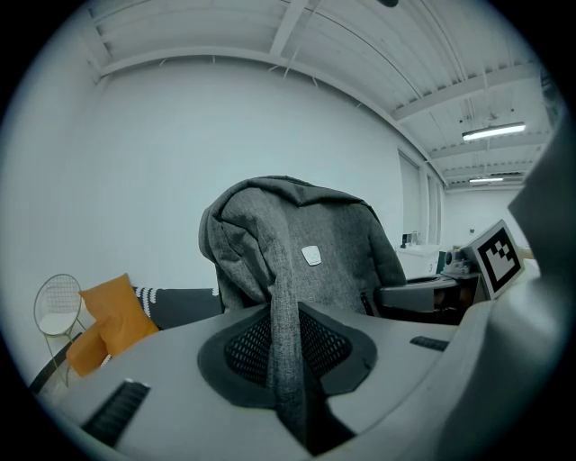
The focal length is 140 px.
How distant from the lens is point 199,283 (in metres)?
0.84

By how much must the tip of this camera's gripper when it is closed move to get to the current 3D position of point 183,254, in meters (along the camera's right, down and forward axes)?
(-0.735, 0.105, 0.683)

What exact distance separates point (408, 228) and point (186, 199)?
326.8 centimetres

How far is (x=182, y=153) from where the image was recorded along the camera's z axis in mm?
742

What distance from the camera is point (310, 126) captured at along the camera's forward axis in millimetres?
1093

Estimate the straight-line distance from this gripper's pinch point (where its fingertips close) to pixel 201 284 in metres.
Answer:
1.03

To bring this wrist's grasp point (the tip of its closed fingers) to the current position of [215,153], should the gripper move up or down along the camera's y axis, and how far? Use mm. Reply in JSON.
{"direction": "up", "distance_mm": 617}

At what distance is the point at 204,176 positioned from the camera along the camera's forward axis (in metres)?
0.82

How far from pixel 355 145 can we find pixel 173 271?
2089 mm

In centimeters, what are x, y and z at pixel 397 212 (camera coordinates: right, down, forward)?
(159.3, -27.3, 167.8)

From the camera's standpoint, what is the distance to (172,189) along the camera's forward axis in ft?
2.43

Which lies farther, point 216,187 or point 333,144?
point 333,144

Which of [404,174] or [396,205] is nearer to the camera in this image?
[396,205]

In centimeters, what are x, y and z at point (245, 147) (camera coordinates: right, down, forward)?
(-32.9, -63.8, 90.6)

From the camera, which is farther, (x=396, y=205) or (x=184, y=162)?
(x=396, y=205)

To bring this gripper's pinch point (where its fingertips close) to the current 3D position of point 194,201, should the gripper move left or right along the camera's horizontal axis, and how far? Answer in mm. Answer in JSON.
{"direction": "left", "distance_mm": 648}

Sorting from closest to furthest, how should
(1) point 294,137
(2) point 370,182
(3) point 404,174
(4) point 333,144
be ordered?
(1) point 294,137 → (4) point 333,144 → (2) point 370,182 → (3) point 404,174

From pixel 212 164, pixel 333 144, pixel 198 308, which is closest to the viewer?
pixel 198 308

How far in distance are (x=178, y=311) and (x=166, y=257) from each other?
0.38 meters

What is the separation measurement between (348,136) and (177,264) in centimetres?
200.8

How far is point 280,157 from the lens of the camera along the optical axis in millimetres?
1010

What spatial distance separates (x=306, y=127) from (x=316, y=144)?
19.1 centimetres

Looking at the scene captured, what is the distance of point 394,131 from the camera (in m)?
1.70

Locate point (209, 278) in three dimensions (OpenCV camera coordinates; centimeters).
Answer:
(-56.9, 33.9, 86.5)

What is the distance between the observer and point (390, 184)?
158.6 centimetres

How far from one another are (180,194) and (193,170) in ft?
0.62

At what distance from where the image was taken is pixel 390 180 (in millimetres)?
1586
